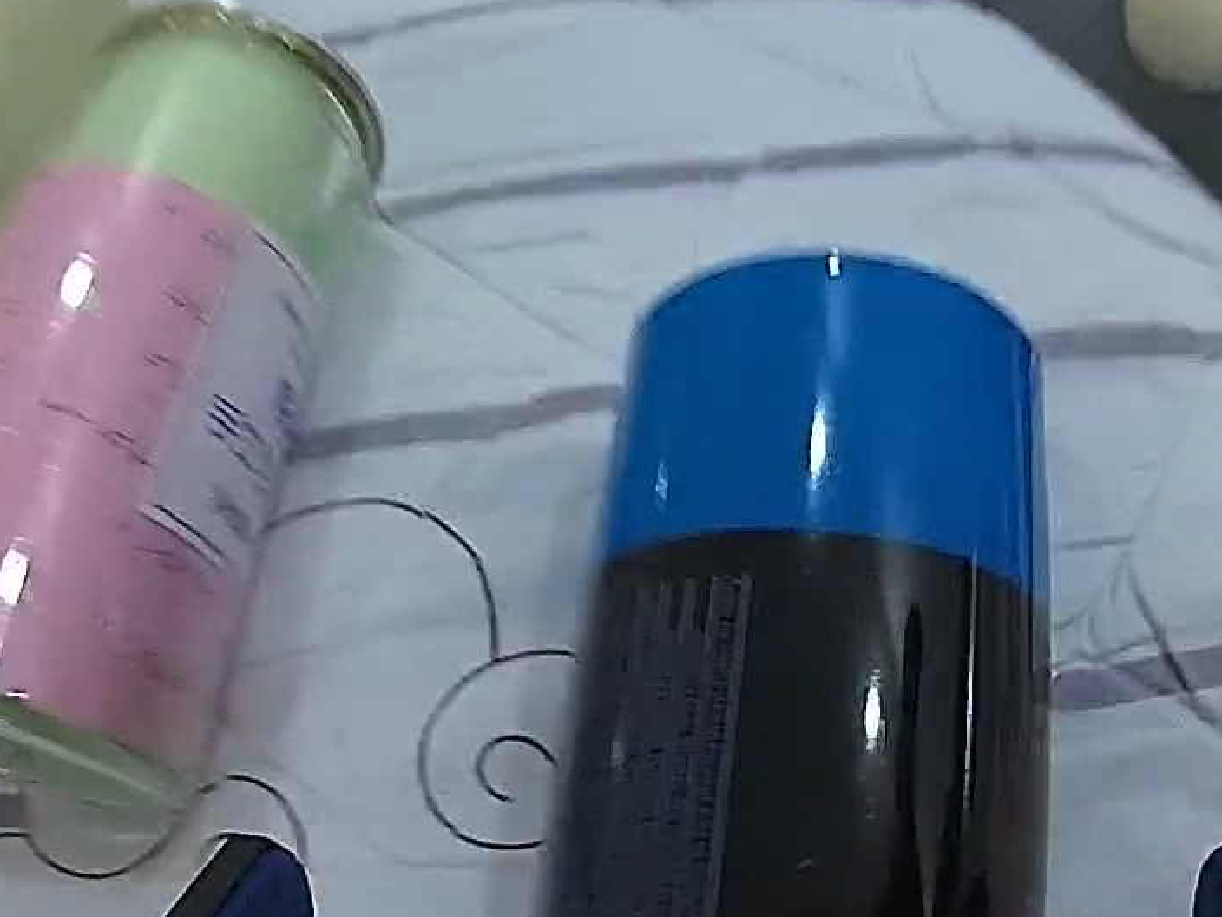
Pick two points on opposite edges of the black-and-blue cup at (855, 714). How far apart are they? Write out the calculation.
Real span ≈ 5.6 cm
Endpoints: (578, 701), (1046, 723)
Span in pixels = sqrt((1046 - 578)^2 + (723 - 701)^2) = 469 px
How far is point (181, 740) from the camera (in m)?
0.139
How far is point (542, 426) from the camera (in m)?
0.195
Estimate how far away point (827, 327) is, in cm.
13.3
